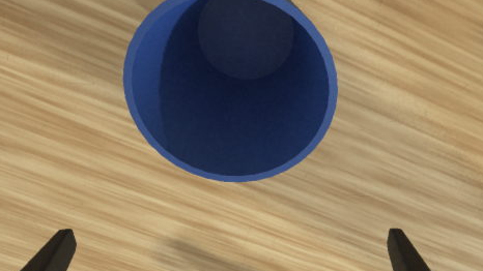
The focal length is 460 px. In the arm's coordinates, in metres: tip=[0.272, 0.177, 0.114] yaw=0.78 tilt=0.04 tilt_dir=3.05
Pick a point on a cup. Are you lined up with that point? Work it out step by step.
Cup: pixel (230, 81)
Spot straight below the gripper: (258, 59)
Error right in the image ≈ -0.013 m
Error up in the image ≈ -0.009 m
Image right, in the arm's axes = (cos(yaw), sin(yaw)) = (cos(0.78), sin(0.78)) = (0.711, 0.703)
Image up, in the arm's axes = (-sin(yaw), cos(yaw)) = (-0.703, 0.711)
Move = error right × image right + error up × image up = -0.013 × (0.711, 0.703) + (-0.009) × (-0.703, 0.711) = (-0.003, -0.016) m
Target = tip + move = (0.272, 0.177) + (-0.003, -0.016) = (0.269, 0.161) m
Length of the move = √((-0.003)² + (-0.016)²) = 0.016 m
Lined up (within 0.02 m)? 0.016 < 0.02, so yes
